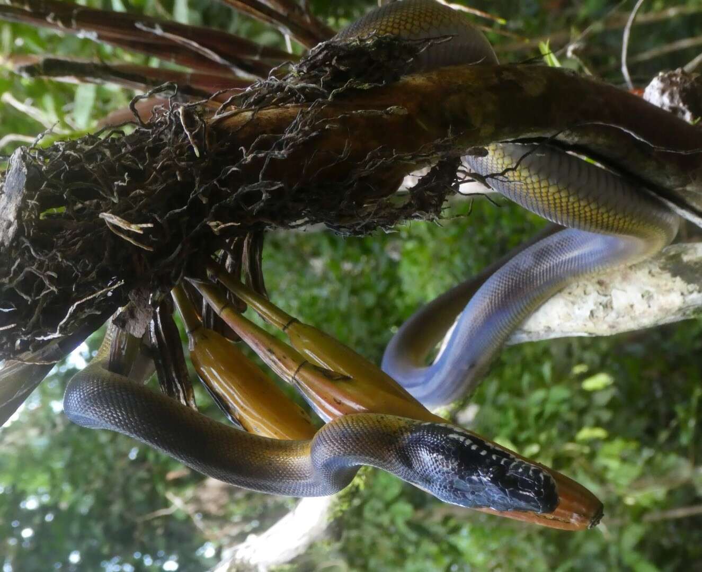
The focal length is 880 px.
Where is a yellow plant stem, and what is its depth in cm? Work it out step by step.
Pixel: (241, 381)
Edges: (172, 293), (295, 438)
Size in pixels = sqrt((295 - 172)^2 + (438 - 293)^2) = 190 px
True size ≈ 6.7 cm
Depth = focal length * true size / size in pixels = 880 * 6.7 / 190 = 31.0 cm
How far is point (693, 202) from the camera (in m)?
0.407
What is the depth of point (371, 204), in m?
0.298
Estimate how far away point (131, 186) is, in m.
0.265
